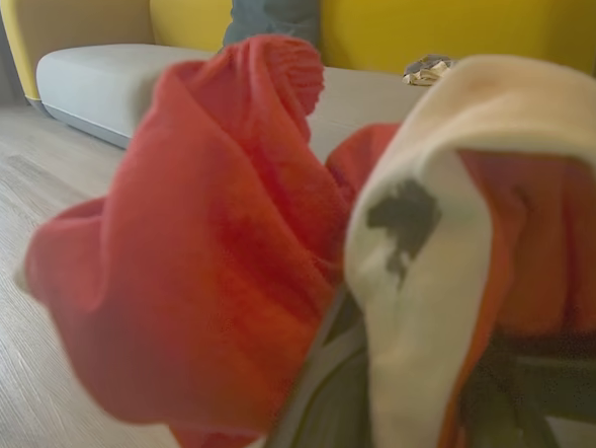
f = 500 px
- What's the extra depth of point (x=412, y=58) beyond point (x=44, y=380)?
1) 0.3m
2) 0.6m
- 2) 0.6m
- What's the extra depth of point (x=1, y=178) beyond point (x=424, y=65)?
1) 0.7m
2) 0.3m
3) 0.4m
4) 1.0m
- 1) 0.7m
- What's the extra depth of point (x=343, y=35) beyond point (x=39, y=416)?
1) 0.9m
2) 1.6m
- 1) 0.9m
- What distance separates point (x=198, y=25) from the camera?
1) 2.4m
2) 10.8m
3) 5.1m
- 1) 2.4m
